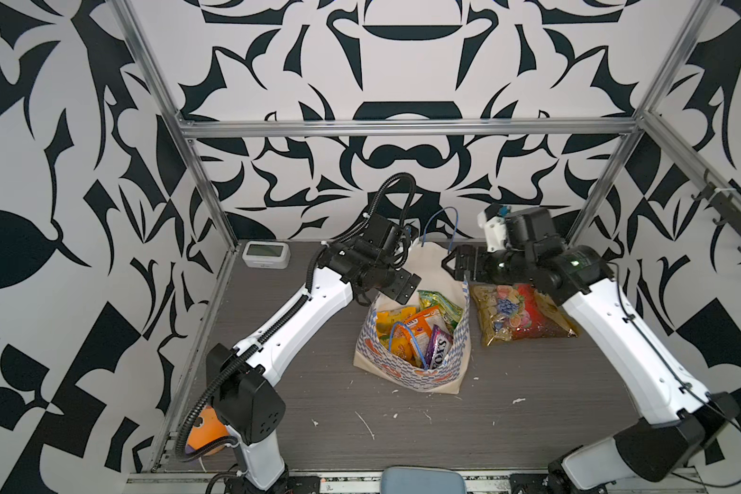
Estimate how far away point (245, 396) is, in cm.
44.1
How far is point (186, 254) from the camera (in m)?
1.019
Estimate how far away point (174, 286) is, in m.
0.960
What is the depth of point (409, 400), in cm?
88.3
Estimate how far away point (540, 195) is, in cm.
114.7
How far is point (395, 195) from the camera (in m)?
1.141
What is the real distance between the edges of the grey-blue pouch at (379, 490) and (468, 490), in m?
0.183
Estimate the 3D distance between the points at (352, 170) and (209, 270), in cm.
56.1
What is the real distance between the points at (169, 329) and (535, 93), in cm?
112.5
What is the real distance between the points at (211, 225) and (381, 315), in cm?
65.1
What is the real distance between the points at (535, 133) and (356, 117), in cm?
49.3
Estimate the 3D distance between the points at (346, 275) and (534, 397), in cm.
62.2
